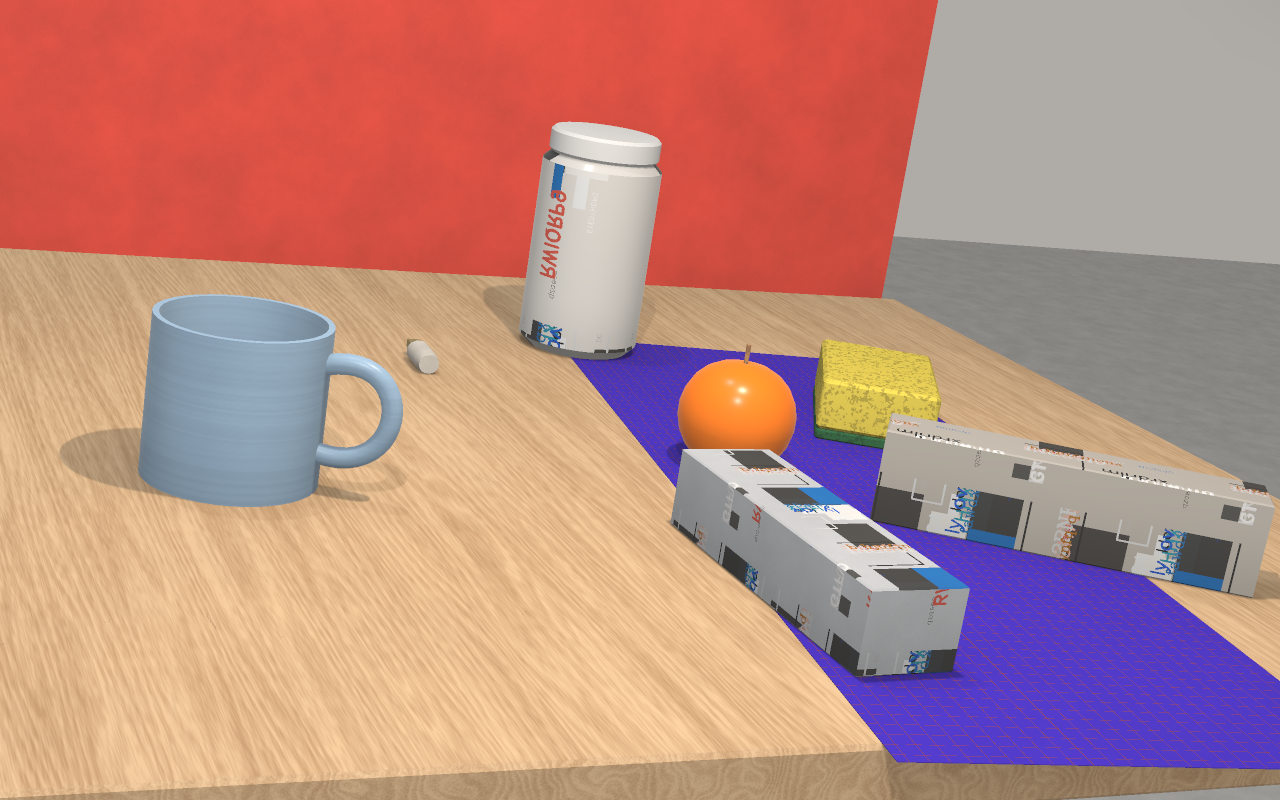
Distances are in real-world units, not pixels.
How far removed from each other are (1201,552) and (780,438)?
219 millimetres

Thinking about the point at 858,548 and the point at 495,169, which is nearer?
the point at 858,548

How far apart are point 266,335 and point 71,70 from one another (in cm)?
44.2

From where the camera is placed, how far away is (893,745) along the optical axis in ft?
2.44

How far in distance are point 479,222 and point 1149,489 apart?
619mm

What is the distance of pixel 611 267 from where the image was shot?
120.9 cm

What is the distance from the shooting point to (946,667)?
0.82 m

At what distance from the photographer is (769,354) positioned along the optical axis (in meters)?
1.31

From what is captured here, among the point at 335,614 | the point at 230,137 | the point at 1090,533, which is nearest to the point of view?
the point at 335,614

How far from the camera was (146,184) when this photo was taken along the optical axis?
1.34 meters

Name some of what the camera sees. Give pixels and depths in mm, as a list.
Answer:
- box [820, 562]: 827 mm
- sponge [869, 392]: 1125 mm

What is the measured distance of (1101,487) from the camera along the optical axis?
977 millimetres

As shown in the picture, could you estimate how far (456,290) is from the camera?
4.446 feet

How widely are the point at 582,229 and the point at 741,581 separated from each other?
373 mm

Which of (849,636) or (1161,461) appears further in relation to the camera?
(1161,461)

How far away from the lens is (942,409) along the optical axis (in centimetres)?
124.4

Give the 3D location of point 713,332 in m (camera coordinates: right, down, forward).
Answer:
(0.050, -0.046, 1.352)

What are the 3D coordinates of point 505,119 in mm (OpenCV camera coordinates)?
(-97, -203, 1422)
